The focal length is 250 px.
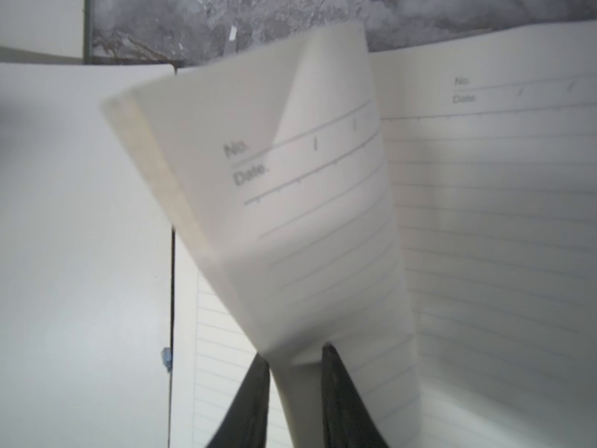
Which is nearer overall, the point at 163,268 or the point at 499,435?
the point at 499,435

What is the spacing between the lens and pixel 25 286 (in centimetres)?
18.2

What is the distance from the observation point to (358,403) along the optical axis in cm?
6.9

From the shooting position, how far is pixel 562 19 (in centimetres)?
8.7

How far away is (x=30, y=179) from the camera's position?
0.563ft

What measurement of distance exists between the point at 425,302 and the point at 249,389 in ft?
0.254

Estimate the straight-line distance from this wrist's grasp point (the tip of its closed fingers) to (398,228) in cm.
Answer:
6.5

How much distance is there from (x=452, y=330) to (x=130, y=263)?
6.82 inches

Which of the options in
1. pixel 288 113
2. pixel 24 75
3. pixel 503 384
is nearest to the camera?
pixel 288 113

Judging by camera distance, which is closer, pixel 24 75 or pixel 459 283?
pixel 459 283

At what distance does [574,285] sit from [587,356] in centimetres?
2.5

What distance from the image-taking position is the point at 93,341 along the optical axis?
0.546 feet

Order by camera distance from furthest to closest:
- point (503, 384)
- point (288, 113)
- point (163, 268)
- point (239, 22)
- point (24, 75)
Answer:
point (24, 75), point (163, 268), point (239, 22), point (503, 384), point (288, 113)

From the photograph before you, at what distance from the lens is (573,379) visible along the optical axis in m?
0.094

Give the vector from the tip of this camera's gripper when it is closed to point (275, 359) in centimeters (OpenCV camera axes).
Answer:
(-1.0, 0.2, 0.6)

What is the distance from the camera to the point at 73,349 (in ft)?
0.565

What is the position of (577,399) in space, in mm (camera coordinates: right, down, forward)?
(104, 61, 94)

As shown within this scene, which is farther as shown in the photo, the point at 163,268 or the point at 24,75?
the point at 24,75

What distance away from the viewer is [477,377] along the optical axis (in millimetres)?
103

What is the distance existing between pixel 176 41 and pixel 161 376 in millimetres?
180

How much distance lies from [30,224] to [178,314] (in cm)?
13.0

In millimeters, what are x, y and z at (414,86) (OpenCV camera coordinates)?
(48, -53, 102)

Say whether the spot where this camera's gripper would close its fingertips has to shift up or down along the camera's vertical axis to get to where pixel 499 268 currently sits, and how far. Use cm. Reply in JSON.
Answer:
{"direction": "up", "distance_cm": 3.3}

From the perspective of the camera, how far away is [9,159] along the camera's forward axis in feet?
0.580

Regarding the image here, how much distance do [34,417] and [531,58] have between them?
14.15 inches

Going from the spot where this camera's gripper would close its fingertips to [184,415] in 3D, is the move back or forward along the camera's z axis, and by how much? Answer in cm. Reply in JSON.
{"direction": "forward", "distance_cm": 5.5}

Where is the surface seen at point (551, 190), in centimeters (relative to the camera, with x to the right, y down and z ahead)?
(9.3, -1.2, 9.2)
